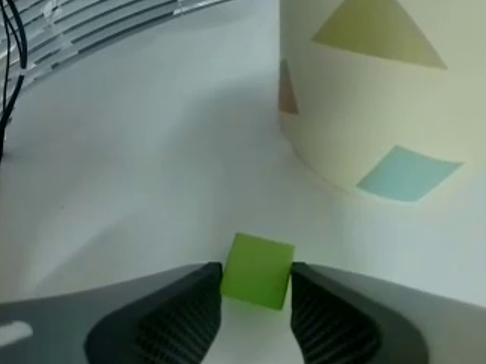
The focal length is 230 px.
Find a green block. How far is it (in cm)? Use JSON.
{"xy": [258, 265], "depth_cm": 10.0}
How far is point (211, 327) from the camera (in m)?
0.080
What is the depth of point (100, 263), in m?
0.129
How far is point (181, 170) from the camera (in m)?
0.173
